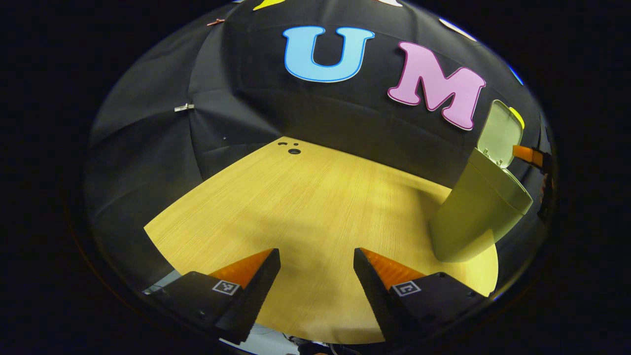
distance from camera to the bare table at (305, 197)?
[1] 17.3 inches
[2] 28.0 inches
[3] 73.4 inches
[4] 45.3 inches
[1]
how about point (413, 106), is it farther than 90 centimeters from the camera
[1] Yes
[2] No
[2]
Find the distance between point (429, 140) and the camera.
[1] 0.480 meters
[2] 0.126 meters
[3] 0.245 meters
[1]
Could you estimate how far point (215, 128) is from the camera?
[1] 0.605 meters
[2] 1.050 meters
[1]
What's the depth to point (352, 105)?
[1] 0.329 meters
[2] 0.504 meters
[2]
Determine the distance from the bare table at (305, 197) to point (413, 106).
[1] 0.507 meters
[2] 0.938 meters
[1]
